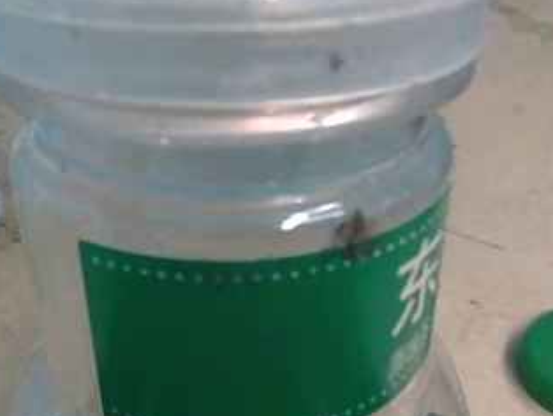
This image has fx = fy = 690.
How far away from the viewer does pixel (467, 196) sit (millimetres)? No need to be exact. Pixel (467, 196) sits about 303 mm away.
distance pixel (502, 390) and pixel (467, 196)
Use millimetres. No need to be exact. approx 98 mm
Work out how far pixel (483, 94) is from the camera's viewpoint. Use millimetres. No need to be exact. Looks like 361 mm.
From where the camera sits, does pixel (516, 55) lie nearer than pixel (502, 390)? no
